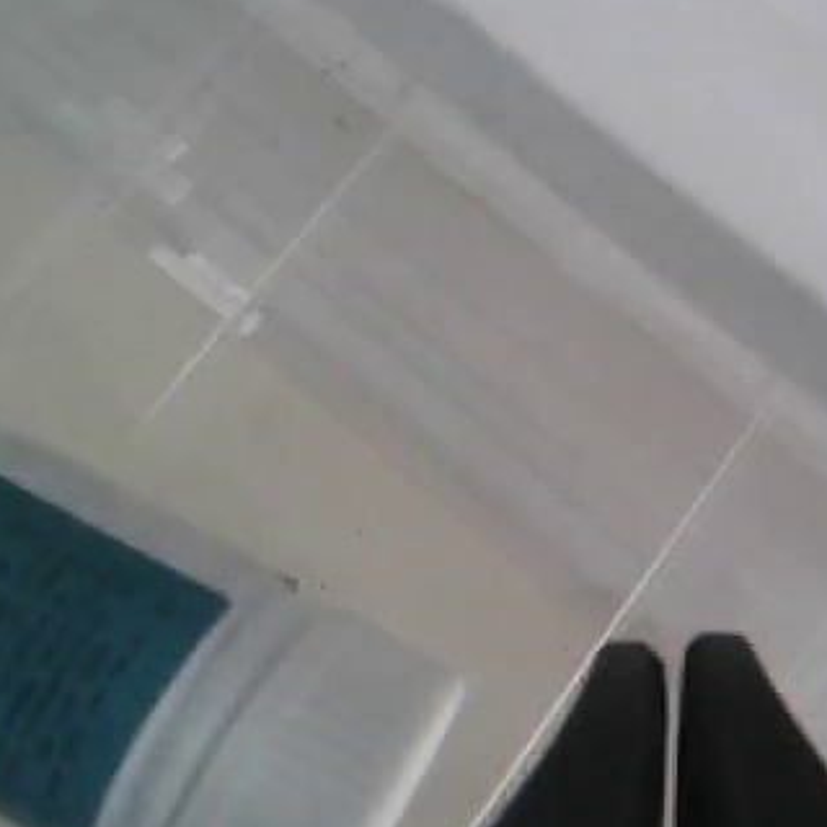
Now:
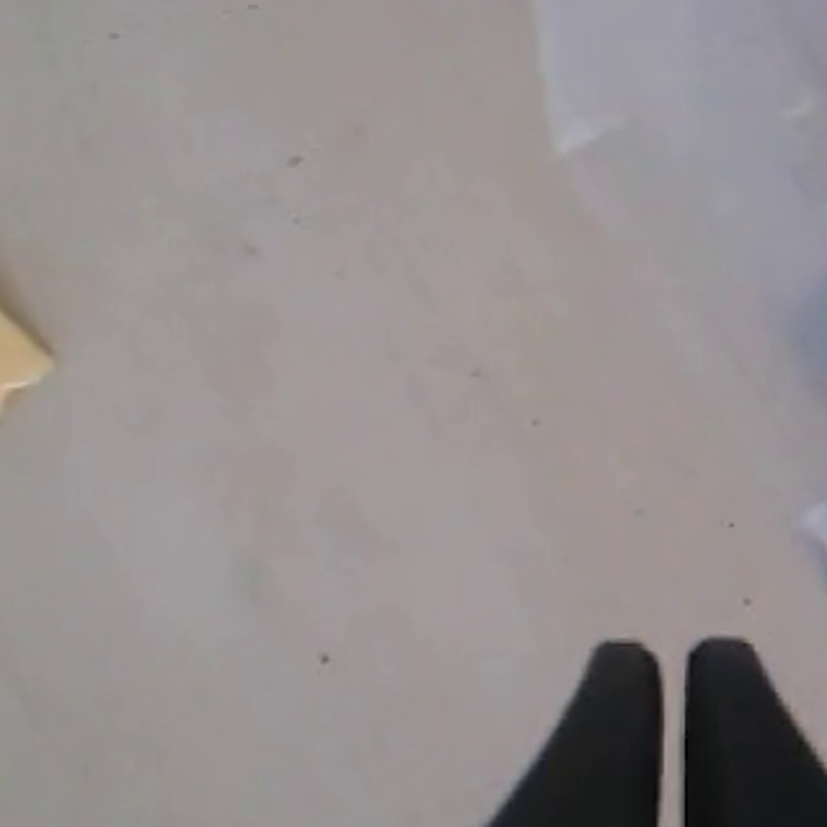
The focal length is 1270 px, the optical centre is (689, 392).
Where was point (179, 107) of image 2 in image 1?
out of view
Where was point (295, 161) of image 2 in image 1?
out of view
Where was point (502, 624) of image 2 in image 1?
hidden
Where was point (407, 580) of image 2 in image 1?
out of view
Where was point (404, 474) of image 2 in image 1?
out of view
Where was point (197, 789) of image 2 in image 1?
out of view
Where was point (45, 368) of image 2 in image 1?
out of view
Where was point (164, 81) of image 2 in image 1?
out of view
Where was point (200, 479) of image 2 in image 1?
out of view
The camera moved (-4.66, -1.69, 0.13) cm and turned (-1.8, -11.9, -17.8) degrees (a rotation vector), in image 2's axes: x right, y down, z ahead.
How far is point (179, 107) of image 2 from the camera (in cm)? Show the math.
Match in image 1: out of view, so can't triangulate
Depth ≈ 36.7 cm
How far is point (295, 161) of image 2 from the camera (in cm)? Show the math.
Match in image 1: out of view, so can't triangulate
Depth ≈ 36.4 cm
